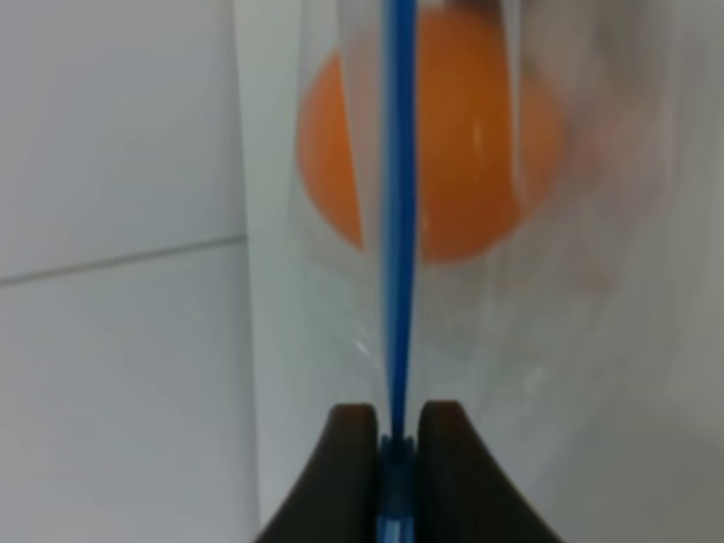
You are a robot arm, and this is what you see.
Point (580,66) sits 25.1 cm from the camera.
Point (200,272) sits 53.8 cm from the camera.
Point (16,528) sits 54.8 cm from the camera.
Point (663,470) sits 26.1 cm from the camera.
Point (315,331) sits 47.4 cm from the camera.
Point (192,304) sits 54.5 cm from the camera.
